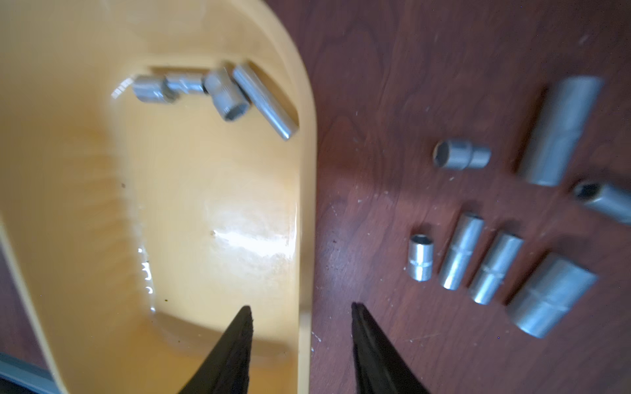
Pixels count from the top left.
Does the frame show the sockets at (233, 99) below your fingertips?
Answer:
no
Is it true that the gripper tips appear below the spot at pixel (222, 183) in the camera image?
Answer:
yes
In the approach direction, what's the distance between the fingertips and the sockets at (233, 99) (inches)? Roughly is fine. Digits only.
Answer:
3
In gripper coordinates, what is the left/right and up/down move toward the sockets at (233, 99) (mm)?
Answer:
left 43, up 76
